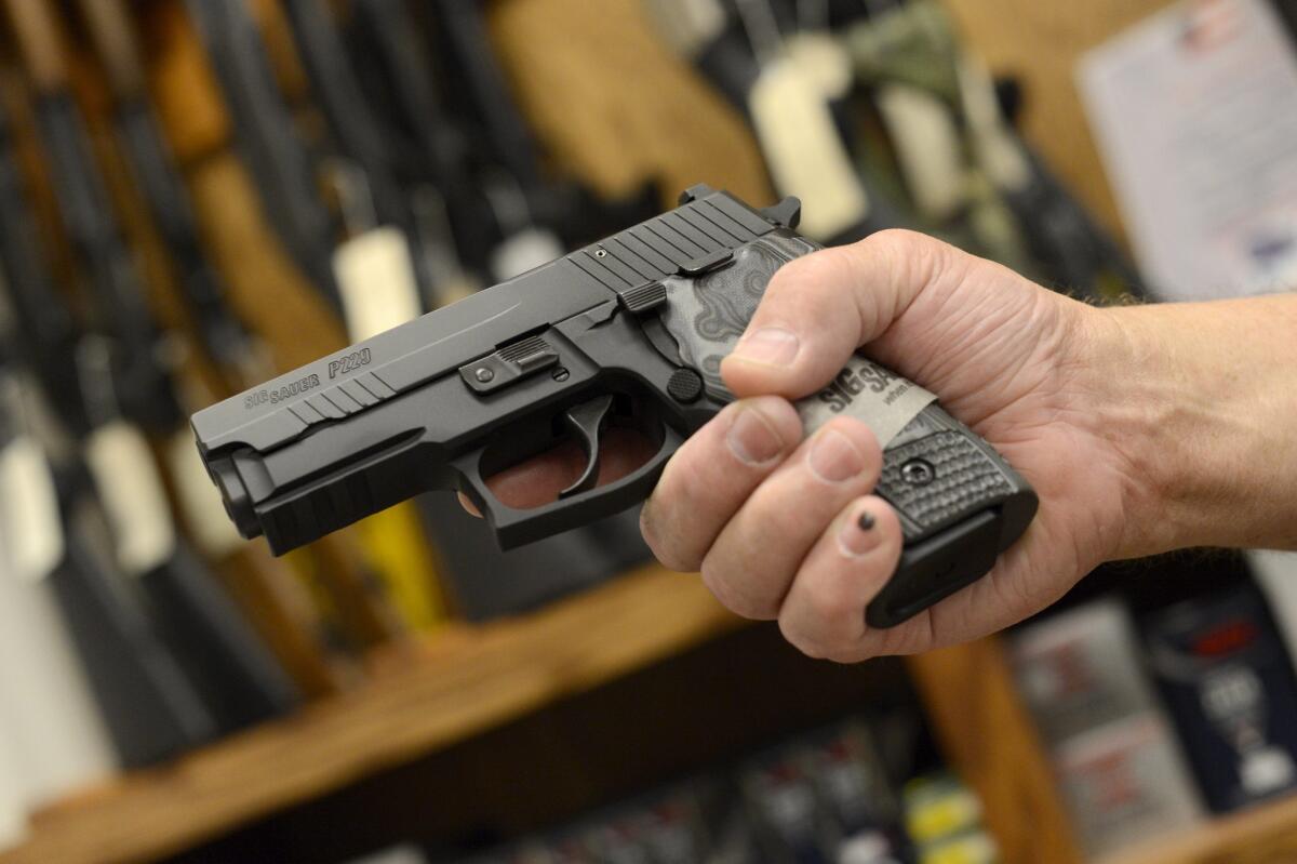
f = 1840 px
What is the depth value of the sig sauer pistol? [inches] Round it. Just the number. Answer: 19
